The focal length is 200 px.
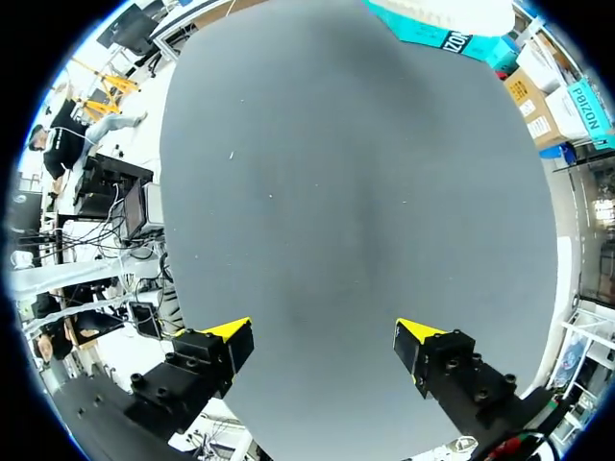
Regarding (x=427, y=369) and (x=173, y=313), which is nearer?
(x=427, y=369)

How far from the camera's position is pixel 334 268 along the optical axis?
21.5cm

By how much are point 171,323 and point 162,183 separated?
87.2 centimetres

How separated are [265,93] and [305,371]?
37.4cm

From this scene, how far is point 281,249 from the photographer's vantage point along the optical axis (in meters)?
0.218

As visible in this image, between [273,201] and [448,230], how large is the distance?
20.7 centimetres

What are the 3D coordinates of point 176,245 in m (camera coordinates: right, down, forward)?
(-0.198, 0.001, 0.226)

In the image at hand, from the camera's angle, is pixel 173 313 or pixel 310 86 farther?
pixel 173 313

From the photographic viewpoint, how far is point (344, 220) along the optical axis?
21.3 centimetres

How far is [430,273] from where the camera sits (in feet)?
0.687

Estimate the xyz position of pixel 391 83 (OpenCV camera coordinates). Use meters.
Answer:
(0.100, -0.228, 0.204)

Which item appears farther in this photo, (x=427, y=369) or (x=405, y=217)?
(x=405, y=217)

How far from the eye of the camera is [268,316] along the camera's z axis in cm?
22.1

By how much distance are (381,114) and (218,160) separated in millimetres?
215

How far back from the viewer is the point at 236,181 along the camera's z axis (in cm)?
21.8

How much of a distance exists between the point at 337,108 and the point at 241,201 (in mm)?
165

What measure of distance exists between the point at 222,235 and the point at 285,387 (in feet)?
0.713

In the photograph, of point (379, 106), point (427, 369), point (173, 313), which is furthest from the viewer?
point (173, 313)

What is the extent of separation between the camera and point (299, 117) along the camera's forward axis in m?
0.213

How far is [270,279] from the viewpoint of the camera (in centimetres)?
21.9

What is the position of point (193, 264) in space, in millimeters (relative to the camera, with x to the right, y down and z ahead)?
(-165, 26, 225)

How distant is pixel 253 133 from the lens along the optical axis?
21.6cm

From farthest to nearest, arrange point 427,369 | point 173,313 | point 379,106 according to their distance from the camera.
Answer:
point 173,313 → point 379,106 → point 427,369
